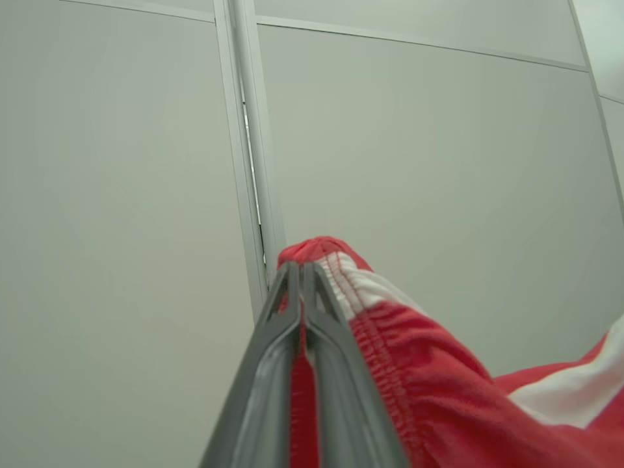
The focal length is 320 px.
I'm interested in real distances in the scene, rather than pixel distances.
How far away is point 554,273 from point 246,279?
77.7cm

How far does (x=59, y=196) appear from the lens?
0.412 metres

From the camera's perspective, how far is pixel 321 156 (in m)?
0.594

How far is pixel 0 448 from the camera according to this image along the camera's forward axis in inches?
13.37

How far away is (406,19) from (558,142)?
526 mm

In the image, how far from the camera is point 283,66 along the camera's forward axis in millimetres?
592

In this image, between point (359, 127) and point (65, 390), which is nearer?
point (65, 390)

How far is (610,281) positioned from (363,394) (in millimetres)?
1172

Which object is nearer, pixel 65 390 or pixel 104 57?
pixel 65 390

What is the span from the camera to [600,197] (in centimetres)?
90.1

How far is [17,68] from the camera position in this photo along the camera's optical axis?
0.411 meters

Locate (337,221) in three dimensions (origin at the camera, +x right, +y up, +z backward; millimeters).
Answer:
(48, 22, -587)

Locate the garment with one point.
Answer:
(412, 364)

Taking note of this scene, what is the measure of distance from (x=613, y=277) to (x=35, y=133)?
4.406ft

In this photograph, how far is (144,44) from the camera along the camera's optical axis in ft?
1.610

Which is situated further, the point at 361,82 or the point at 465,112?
the point at 465,112

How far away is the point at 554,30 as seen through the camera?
36.34 inches

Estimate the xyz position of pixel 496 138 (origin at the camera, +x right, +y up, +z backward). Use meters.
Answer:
(0.450, 0.233, -0.778)
